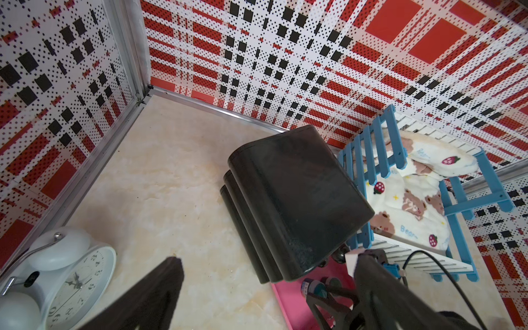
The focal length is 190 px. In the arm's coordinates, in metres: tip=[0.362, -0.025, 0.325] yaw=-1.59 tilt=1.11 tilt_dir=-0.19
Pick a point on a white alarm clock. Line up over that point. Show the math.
White alarm clock: at (57, 281)
Spot straight below the gripper: (211, 293)
Gap right in the picture: about -0.179 m
Gap up in the picture: about 0.006 m
Picture right, in the arm's axes = (cos(yaw), sin(yaw)) = (cos(-1.59), sin(-1.59)) = (-0.019, -1.000)
Picture up, in the arm's axes = (-sin(yaw), cos(yaw)) = (1.000, -0.019)
Move = gap right * picture right + gap up * picture up = -0.179 * (-0.019, -1.000) + 0.006 * (1.000, -0.019) = (0.009, 0.179) m
New position = tip + move = (0.362, -0.025) + (0.009, 0.179) = (0.371, 0.154) m
Distance to move = sqrt(0.009^2 + 0.179^2) = 0.179 m
Lined up already (within 0.02 m)? 0.179 >= 0.02, so no
